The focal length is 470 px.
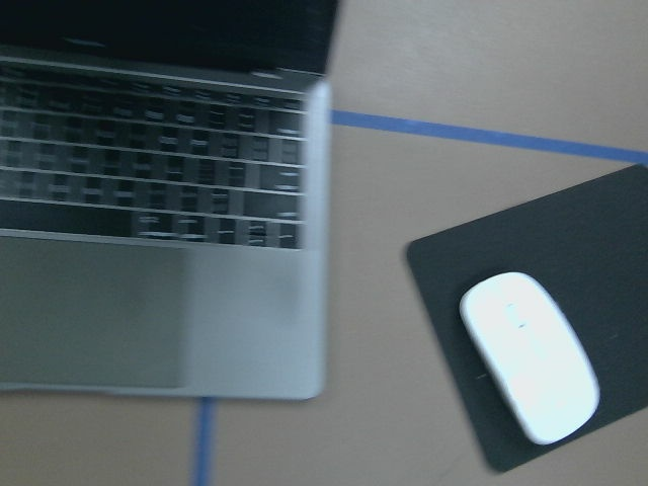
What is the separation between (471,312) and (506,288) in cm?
2.9

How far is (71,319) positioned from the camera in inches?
10.14

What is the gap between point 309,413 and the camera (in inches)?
10.89

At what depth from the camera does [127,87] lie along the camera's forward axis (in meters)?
0.278

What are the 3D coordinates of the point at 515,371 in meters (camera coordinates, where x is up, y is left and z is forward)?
(-0.077, -0.117, 0.285)

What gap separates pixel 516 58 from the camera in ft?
1.076

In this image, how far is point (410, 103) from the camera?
0.311 m

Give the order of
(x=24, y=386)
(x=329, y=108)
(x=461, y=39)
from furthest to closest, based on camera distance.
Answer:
1. (x=461, y=39)
2. (x=329, y=108)
3. (x=24, y=386)

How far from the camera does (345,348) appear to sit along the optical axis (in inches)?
11.19

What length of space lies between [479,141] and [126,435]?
0.924 feet

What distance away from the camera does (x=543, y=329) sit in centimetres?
29.3

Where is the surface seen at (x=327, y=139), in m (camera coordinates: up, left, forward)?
(0.067, -0.002, 0.299)

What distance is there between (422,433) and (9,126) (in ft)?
0.984

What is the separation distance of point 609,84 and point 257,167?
0.261 metres

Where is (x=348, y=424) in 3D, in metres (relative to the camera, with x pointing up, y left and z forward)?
(-0.107, -0.015, 0.279)

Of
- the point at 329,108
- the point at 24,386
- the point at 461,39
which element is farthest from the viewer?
the point at 461,39

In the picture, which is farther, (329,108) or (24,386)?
(329,108)

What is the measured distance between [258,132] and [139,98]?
7.2cm

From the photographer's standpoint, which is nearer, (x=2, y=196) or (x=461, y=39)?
(x=2, y=196)

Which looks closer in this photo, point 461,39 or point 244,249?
point 244,249

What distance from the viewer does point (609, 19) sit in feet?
1.132

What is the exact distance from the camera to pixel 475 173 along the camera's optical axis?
1.025 ft

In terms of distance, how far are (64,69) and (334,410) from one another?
256mm
